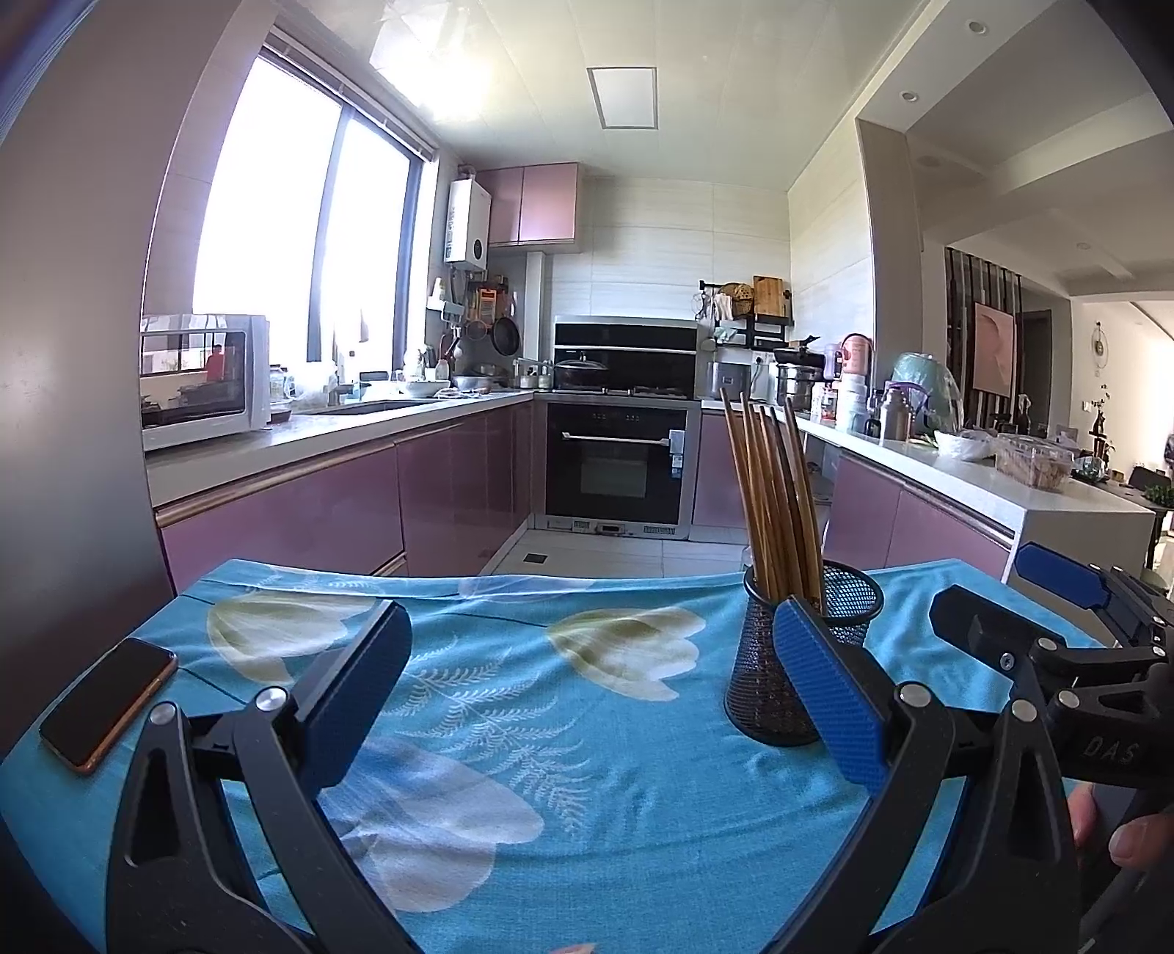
**Moving the microwave near 226,385 away from the photo's centre by pushing: which side is the pusher on, left or right?**
right

**To move the microwave near 226,385 away from the middle of the image, do I slide it left or right?**
left

